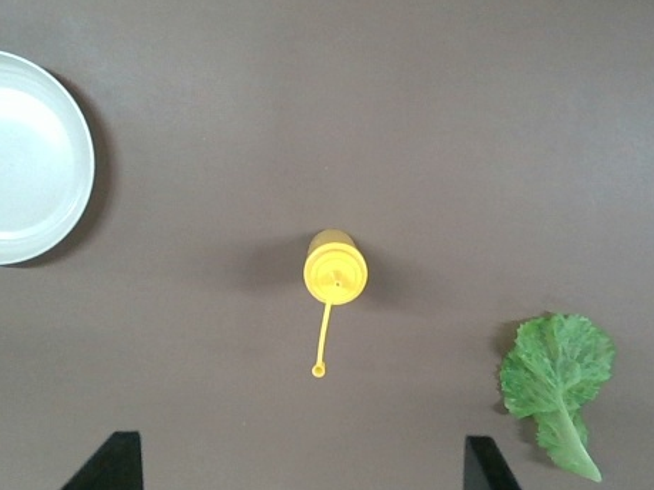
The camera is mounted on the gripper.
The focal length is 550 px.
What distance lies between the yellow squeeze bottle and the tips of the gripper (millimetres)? 243 mm
